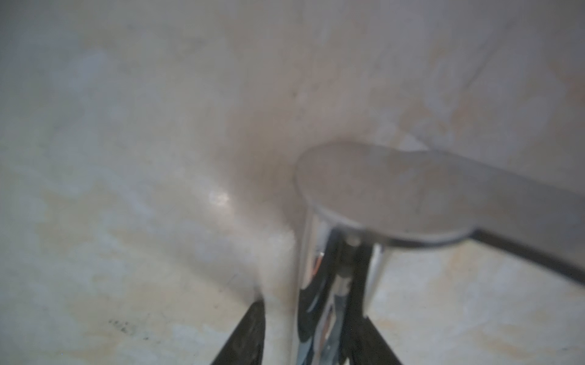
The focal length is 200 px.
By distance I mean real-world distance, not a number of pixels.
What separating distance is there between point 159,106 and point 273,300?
82 mm

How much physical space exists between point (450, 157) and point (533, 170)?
2.7cm

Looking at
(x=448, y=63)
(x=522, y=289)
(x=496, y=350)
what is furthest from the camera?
(x=496, y=350)

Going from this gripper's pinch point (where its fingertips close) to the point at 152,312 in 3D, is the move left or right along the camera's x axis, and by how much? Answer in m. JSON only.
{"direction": "left", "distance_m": 0.067}

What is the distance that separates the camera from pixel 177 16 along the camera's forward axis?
43 mm

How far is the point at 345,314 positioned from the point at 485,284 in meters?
0.075

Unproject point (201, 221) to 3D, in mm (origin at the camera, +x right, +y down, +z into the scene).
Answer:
(-33, 10, 70)

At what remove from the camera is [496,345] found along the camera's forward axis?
12.7 cm

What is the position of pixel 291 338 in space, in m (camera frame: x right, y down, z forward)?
(-0.003, 0.076, 0.112)

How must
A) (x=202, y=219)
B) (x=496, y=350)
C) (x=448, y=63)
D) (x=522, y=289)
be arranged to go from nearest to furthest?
1. (x=448, y=63)
2. (x=202, y=219)
3. (x=522, y=289)
4. (x=496, y=350)

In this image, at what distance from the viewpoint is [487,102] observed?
0.053 m

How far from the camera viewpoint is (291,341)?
0.113m

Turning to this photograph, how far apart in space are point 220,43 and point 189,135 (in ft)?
0.076

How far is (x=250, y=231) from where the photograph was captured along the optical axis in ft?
0.236

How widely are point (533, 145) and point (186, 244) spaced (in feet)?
0.373

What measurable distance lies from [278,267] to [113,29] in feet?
0.259

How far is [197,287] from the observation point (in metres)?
0.086

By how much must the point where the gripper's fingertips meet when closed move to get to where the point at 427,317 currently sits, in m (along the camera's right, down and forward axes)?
(0.068, 0.012, 0.012)

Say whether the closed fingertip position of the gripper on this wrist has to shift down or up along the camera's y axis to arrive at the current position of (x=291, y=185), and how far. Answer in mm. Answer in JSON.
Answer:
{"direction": "up", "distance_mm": 52}

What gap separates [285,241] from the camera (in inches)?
2.96

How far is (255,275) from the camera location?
0.084m

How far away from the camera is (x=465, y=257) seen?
3.34 inches

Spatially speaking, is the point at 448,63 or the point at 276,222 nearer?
the point at 448,63

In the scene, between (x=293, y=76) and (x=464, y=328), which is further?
(x=464, y=328)

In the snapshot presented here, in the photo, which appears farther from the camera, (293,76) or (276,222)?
(276,222)

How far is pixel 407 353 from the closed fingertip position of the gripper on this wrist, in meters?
0.089

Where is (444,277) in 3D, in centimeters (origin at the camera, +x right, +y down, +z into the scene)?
(6.5, 3.7, 9.1)
